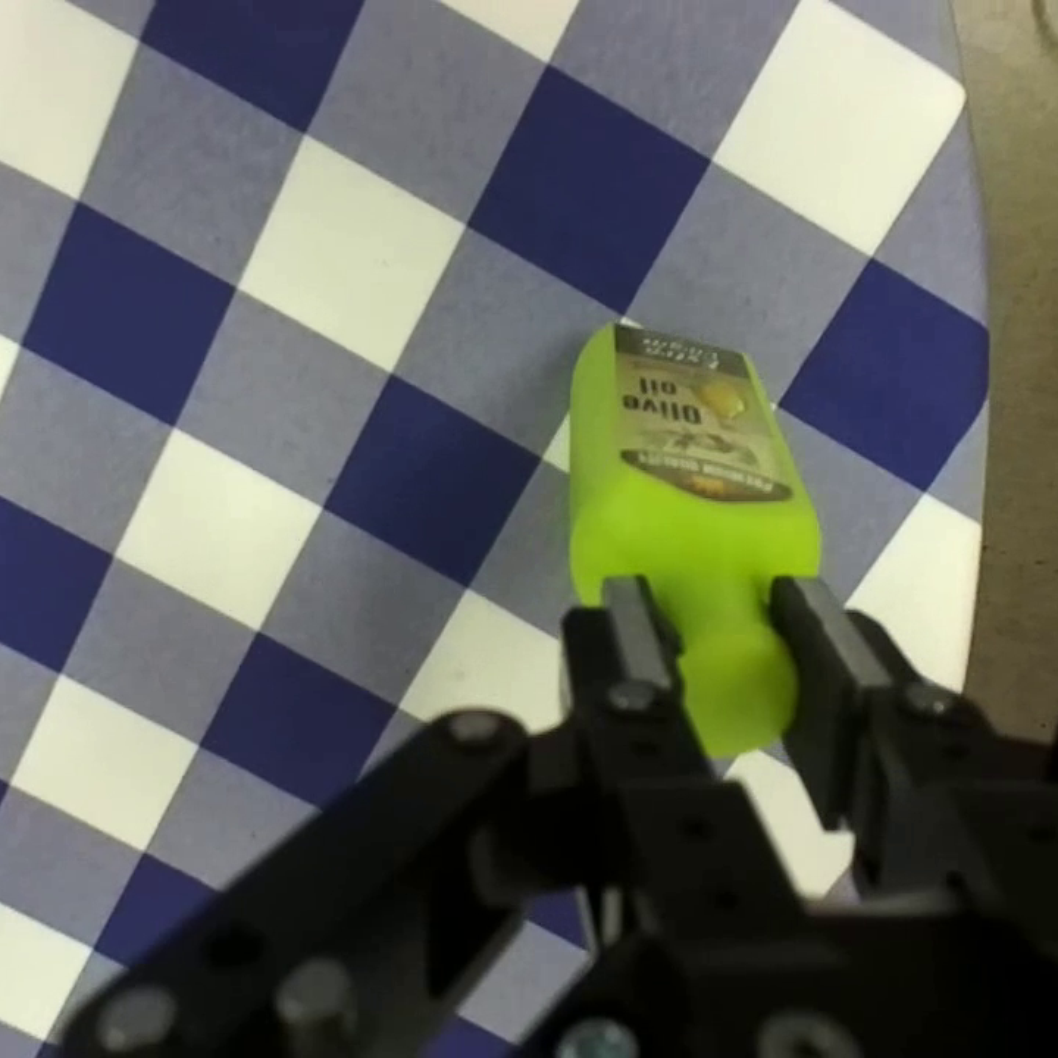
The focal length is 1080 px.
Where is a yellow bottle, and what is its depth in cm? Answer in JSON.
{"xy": [691, 509], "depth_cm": 17.1}
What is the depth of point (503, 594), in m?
0.28
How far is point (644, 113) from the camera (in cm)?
24.4
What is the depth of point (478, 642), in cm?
28.7
